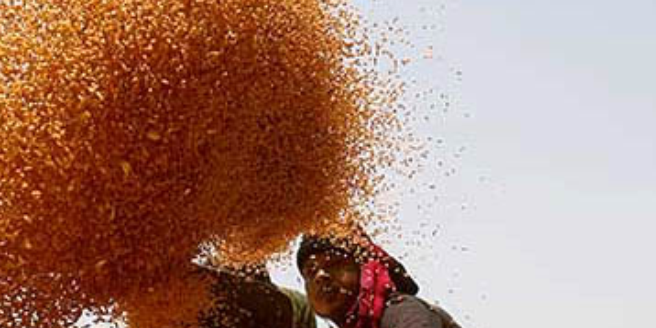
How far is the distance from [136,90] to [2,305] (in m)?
0.72

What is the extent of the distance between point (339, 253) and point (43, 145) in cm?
96

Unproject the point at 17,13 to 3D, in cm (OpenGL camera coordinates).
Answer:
(-88, 43, -325)

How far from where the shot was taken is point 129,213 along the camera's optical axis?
323 cm

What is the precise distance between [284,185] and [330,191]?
156mm

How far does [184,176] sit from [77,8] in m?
0.55

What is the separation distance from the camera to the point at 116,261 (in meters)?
3.28

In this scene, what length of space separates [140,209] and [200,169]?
0.69 ft

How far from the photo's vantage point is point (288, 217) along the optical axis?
352 centimetres

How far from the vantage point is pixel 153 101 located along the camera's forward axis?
3155mm

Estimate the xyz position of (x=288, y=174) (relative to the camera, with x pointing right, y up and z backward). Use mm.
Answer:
(-119, -33, -3501)

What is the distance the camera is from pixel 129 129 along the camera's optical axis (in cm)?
314

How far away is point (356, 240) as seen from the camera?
11.6 feet

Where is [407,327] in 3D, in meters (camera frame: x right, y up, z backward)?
(0.22, -0.45, -3.26)

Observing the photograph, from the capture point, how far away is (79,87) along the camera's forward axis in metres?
3.08

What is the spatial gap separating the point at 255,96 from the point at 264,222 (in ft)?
1.34

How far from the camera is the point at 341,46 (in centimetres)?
354

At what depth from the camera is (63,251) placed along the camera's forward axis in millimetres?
3194
